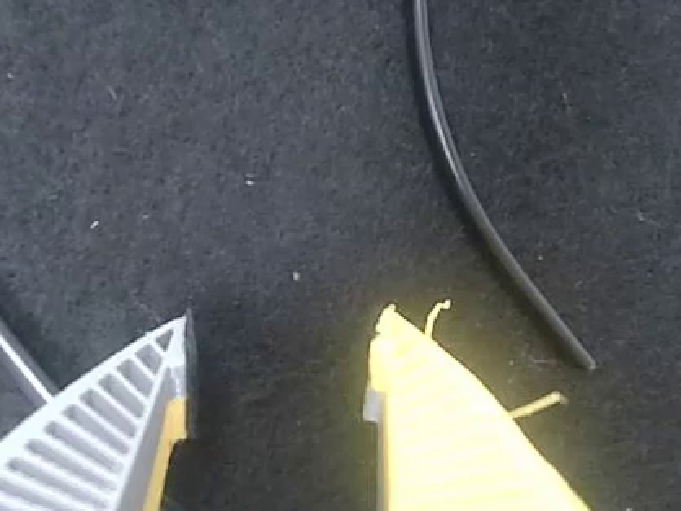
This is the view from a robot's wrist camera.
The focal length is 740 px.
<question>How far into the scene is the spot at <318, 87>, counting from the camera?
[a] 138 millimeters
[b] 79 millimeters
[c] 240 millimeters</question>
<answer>[a]</answer>
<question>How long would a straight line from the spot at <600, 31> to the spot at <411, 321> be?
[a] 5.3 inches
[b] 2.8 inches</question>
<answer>[b]</answer>
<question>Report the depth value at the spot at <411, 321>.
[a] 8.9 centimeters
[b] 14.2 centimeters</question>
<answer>[b]</answer>
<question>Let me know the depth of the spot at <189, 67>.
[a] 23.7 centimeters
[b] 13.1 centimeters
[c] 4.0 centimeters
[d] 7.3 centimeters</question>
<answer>[b]</answer>
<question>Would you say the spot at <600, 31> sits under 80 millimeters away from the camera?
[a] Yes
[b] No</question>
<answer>[b]</answer>
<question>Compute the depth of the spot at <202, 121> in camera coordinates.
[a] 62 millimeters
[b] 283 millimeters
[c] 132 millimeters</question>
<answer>[c]</answer>
